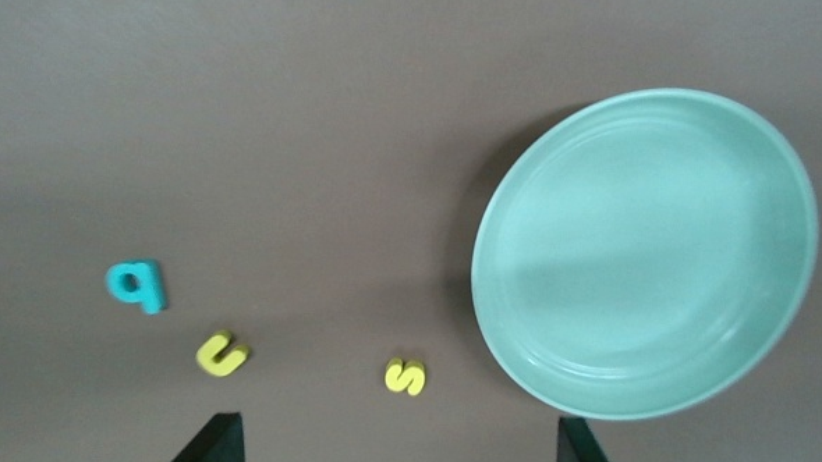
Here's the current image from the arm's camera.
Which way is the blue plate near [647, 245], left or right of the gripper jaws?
Going by the photo, right.
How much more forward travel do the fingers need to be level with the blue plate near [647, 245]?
Estimated 16.2 cm.
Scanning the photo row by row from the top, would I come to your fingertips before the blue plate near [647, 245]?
No.
